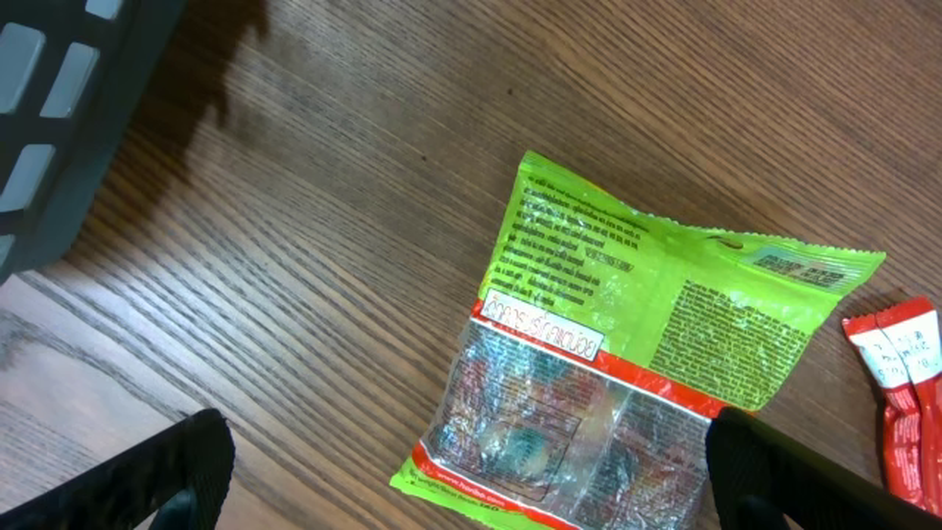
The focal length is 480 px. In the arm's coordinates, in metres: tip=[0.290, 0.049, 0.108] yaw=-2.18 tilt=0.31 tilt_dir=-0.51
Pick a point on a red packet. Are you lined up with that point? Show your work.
Red packet: at (907, 323)
Where the gripper would land: (478, 311)
Gap right in the picture ≈ 0.184 m
Gap up in the picture ≈ -0.003 m
Picture right, in the arm's axes = (cos(yaw), sin(yaw)) = (cos(-2.18), sin(-2.18)) = (-0.572, -0.820)
Picture up, in the arm's axes = (-sin(yaw), cos(yaw)) = (0.820, -0.572)
Move = gap right × picture right + gap up × picture up = 0.184 × (-0.572, -0.820) + (-0.003) × (0.820, -0.572) = (-0.108, -0.149) m
Target = tip + move = (0.290, 0.049) + (-0.108, -0.149) = (0.182, -0.100) m
Distance to move = √((-0.108)² + (-0.149)²) = 0.184 m
Lined up (within 0.02 m)? 0.184 ≥ 0.02, so no
